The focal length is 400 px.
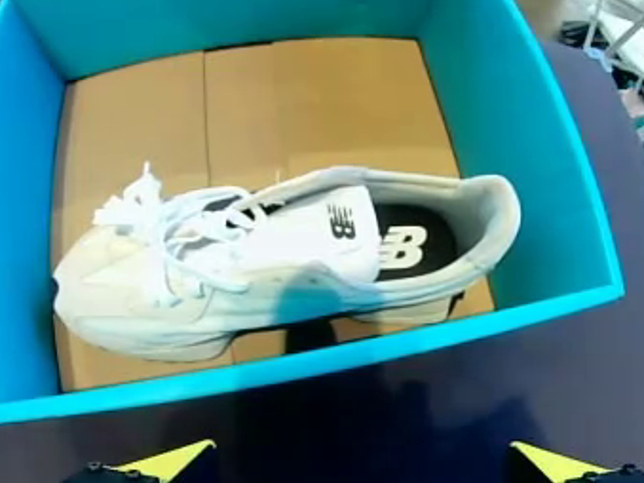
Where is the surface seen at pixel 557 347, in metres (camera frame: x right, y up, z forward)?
(0.211, -0.089, 0.305)

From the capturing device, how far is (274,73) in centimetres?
34.0

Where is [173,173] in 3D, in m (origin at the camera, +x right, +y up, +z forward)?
(-0.119, 0.056, 0.304)

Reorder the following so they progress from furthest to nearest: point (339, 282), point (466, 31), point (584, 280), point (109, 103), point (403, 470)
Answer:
point (109, 103) > point (466, 31) > point (403, 470) > point (584, 280) > point (339, 282)

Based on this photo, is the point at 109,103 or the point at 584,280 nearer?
the point at 584,280

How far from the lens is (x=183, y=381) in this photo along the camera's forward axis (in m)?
0.138

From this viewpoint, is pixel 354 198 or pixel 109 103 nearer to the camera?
pixel 354 198

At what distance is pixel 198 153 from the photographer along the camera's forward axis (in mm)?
311

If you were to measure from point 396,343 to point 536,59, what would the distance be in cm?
20.4

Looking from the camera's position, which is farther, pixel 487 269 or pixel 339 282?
pixel 487 269

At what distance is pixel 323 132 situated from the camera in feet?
1.078

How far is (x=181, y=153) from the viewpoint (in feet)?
1.015

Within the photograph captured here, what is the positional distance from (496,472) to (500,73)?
31.8cm

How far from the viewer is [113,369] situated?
0.257m

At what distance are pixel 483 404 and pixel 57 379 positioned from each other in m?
0.340

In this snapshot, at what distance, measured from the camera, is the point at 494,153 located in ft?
0.925

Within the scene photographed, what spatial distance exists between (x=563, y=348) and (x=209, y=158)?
1.139 ft

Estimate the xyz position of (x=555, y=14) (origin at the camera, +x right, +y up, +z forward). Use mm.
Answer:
(1219, 1330, 1686)

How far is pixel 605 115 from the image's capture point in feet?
1.327

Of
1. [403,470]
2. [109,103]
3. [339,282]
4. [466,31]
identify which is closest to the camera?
[339,282]

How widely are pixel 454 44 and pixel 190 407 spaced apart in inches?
14.21

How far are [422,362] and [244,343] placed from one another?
135mm

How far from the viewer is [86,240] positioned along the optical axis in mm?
224
